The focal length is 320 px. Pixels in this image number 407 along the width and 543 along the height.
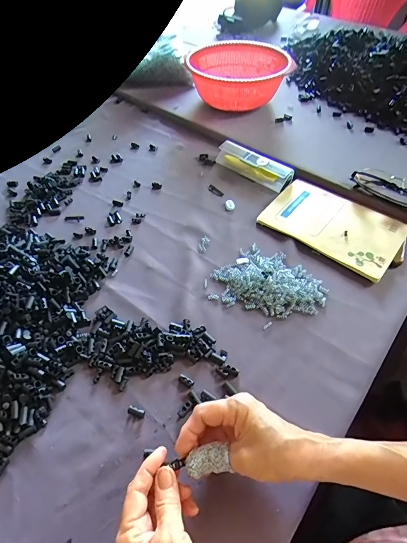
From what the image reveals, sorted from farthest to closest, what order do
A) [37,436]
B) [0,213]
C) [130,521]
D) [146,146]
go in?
[146,146] > [0,213] > [37,436] > [130,521]

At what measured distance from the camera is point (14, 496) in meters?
0.317

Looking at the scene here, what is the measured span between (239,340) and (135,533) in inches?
8.69

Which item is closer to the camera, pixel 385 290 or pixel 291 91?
pixel 385 290

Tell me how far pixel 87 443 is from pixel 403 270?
479mm

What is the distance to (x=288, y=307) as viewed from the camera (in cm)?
43.3

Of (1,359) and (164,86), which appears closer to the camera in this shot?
(1,359)

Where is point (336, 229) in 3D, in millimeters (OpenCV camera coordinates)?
(211, -67, 505)

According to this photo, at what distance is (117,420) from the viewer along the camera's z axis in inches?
13.88

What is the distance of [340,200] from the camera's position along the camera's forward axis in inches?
21.78

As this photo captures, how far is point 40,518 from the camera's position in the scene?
0.304m

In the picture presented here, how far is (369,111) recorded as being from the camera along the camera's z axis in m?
0.720

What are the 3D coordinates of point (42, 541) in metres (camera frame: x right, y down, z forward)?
(-0.148, 0.248, 0.292)

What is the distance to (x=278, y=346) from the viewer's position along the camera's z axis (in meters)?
0.402

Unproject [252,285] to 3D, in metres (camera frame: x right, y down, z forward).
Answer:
(0.069, 0.020, 0.448)

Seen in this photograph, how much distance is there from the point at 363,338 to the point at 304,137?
0.520 m

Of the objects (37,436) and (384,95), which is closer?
(37,436)

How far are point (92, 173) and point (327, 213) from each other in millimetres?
454

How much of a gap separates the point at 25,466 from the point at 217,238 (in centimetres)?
38.5

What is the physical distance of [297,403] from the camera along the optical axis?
36.5 cm

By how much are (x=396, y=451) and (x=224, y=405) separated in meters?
0.150

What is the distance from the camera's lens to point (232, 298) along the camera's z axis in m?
0.446

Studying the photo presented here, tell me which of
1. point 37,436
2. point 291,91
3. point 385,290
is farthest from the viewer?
point 291,91
